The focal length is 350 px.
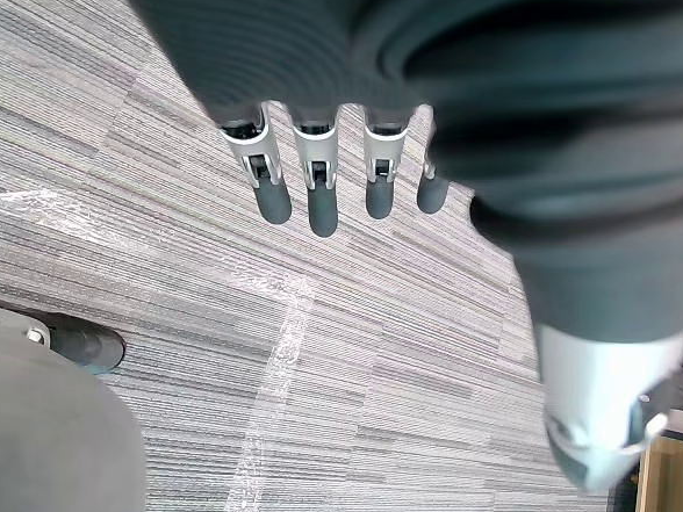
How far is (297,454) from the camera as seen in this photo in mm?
583

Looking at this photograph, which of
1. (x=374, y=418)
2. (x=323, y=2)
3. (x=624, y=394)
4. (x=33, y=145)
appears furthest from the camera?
(x=374, y=418)

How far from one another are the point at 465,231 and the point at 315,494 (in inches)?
24.48

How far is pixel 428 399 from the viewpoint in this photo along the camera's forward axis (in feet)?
2.383

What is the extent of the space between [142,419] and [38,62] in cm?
48.9

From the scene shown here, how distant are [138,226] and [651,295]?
1.852 ft

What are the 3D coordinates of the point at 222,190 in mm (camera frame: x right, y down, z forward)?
(-187, -102, 566)

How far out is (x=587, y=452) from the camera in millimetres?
93

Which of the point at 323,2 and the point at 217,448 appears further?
the point at 217,448

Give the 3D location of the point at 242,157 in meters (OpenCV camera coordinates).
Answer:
(-0.035, -0.035, 0.128)

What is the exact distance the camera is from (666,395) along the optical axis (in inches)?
3.24

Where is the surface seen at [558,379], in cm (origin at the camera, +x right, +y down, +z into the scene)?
(5.3, 3.0, 8.2)

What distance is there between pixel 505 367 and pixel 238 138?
0.914 m

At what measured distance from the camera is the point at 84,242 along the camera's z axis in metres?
0.478

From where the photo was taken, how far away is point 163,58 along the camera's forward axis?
54.7 cm

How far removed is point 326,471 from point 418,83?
0.685m

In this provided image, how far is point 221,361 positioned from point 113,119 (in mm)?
376

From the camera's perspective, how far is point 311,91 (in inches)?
2.96

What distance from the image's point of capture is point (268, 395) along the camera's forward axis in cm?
56.9

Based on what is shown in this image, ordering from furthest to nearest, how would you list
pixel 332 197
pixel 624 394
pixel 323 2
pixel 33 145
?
1. pixel 33 145
2. pixel 332 197
3. pixel 624 394
4. pixel 323 2

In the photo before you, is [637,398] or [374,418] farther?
[374,418]

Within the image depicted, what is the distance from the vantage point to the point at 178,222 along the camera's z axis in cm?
53.2

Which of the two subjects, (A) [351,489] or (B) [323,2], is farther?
(A) [351,489]
